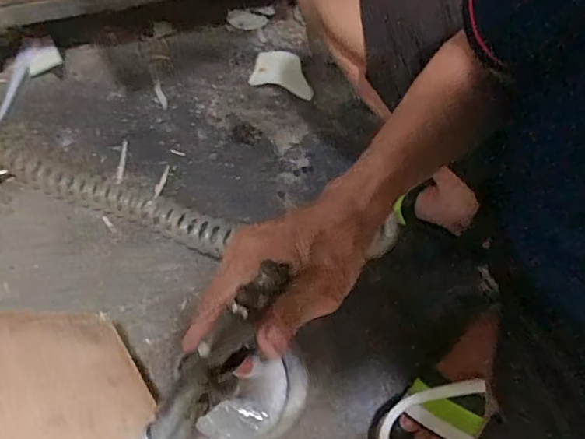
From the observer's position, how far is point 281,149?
873 mm

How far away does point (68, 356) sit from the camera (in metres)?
0.500

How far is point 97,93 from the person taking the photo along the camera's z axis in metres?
0.940

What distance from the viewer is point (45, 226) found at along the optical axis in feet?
2.708

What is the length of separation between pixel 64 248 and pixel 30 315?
0.335 meters

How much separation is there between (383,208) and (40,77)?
886mm

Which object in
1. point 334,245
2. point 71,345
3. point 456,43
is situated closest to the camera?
point 334,245

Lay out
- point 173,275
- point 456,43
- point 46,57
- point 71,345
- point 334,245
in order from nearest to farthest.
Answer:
1. point 334,245
2. point 456,43
3. point 71,345
4. point 173,275
5. point 46,57

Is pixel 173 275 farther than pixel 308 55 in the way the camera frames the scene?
No

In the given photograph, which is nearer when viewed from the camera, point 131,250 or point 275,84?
point 131,250

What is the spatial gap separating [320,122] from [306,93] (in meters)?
0.070

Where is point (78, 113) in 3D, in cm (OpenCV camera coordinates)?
(-40.9, -20.2, 91.5)

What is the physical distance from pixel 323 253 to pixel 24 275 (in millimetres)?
682

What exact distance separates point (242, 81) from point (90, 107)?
295 mm

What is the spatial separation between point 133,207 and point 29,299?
21.5 cm

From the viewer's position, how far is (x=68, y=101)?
928 millimetres

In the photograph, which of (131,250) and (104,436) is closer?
(104,436)

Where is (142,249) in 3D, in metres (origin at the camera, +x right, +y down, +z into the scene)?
(-0.248, 0.050, 0.794)

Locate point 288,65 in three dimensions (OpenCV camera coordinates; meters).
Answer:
(-0.007, -0.299, 0.935)

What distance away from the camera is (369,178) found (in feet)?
1.045

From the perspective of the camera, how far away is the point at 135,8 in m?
0.886

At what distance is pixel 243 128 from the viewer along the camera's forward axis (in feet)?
2.928

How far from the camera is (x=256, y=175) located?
0.850 meters
